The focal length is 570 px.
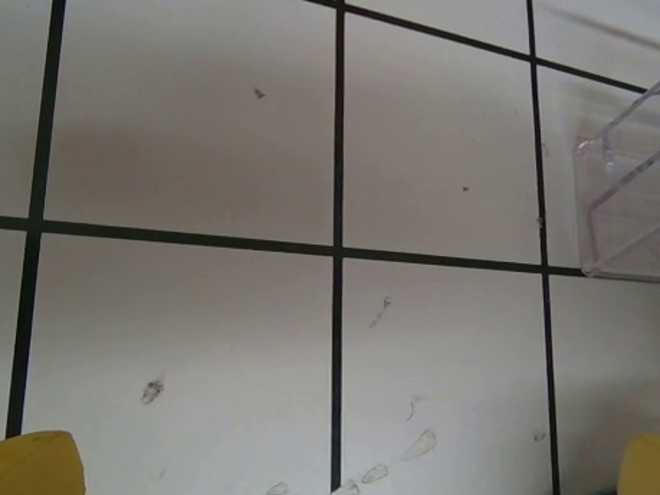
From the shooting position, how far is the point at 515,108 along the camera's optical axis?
0.843 feet

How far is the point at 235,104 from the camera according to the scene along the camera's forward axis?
0.204 m

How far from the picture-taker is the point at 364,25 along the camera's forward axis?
0.232m

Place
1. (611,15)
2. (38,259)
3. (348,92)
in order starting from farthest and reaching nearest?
(611,15), (348,92), (38,259)

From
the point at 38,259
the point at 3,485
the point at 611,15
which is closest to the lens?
the point at 3,485

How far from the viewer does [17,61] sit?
0.178 metres

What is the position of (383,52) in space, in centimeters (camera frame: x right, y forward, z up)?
(2.2, 23.3, 8.0)

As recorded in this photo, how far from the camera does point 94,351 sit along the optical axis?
6.79 inches

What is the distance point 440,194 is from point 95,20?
141mm

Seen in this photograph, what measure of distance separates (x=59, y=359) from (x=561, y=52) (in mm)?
255

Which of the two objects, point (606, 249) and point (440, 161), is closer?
point (440, 161)

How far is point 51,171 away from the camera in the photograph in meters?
0.176

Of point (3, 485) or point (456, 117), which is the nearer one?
point (3, 485)

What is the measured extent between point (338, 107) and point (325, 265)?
0.204ft

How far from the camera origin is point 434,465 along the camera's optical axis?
0.211 metres

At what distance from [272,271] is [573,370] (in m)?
0.142

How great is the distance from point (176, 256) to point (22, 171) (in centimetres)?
5.2

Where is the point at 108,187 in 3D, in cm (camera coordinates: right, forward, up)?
(-7.0, 18.2, 1.9)

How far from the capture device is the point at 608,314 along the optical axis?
25.9cm

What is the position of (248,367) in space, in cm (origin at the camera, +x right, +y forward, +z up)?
(-2.7, 19.0, -4.0)

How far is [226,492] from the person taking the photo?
0.181m

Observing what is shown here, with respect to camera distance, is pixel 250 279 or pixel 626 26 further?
pixel 626 26

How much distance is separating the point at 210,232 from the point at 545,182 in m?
0.155
